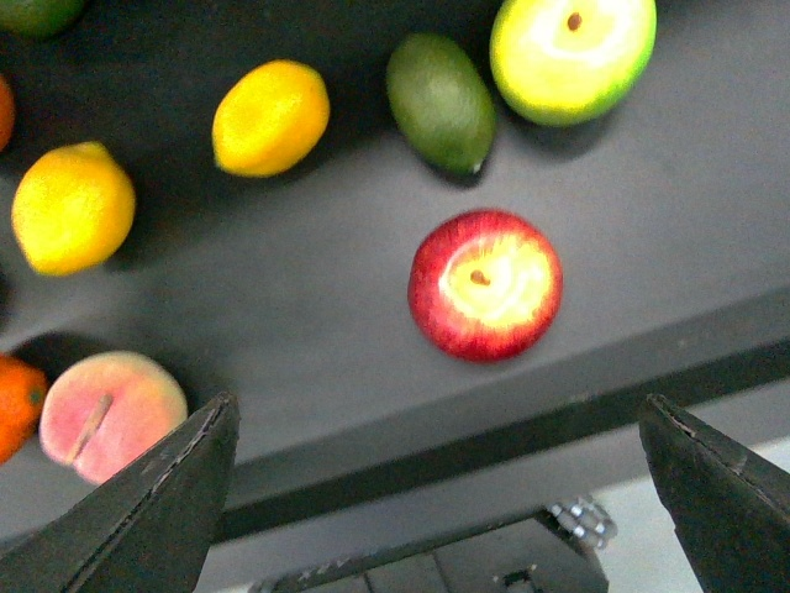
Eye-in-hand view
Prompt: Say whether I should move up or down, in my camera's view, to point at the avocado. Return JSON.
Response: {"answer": "up"}

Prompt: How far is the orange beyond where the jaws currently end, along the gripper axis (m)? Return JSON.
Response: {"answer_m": 0.180}

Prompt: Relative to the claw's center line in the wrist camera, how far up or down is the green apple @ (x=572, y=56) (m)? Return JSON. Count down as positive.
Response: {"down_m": -0.054}

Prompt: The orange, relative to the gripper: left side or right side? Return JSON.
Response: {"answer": "left"}

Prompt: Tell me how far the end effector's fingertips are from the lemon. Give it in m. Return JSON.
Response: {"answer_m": 0.316}

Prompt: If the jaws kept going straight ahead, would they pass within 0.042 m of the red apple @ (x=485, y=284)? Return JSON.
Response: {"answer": false}

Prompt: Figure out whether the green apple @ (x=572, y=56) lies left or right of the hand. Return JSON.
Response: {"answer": "right"}

